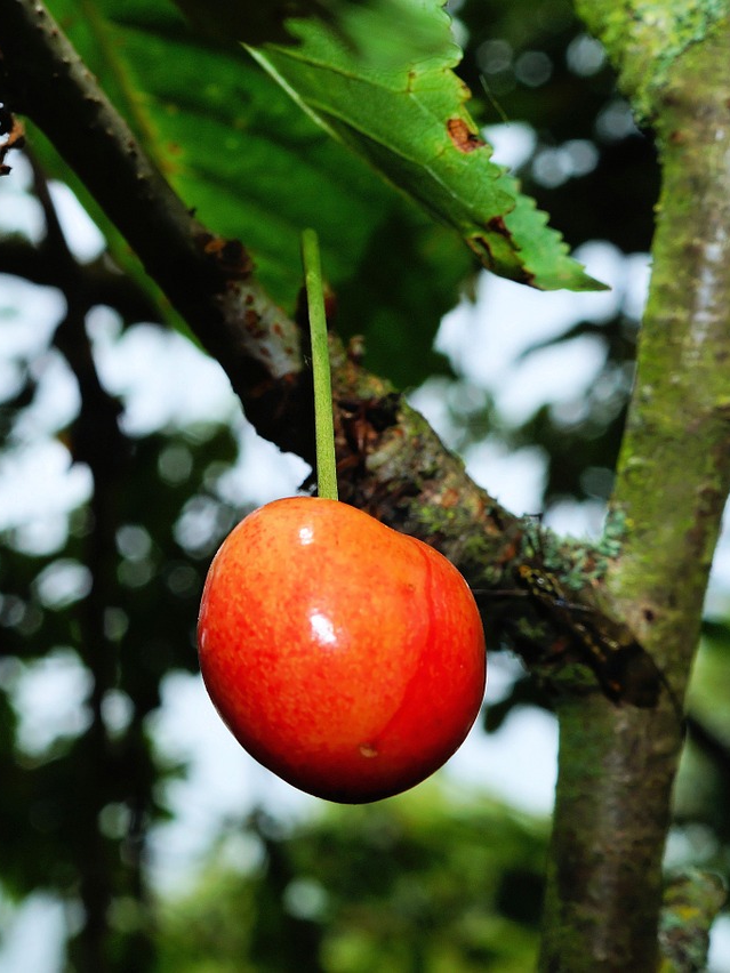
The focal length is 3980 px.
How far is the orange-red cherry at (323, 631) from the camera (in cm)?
32.6
